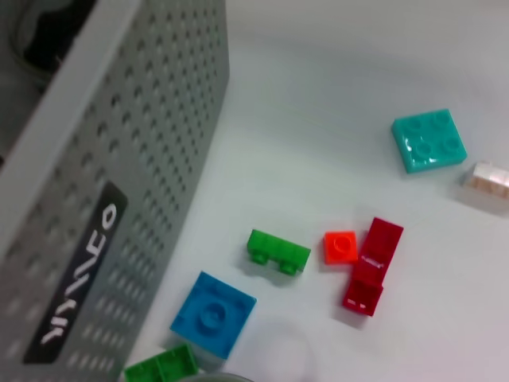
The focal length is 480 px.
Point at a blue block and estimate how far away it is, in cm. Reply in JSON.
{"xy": [211, 318], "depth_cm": 23.9}
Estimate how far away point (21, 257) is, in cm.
11.9
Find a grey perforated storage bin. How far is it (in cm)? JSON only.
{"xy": [99, 175], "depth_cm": 14.5}
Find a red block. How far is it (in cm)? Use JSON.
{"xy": [361, 298], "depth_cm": 24.1}
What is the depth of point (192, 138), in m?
0.227
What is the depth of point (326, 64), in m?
0.304
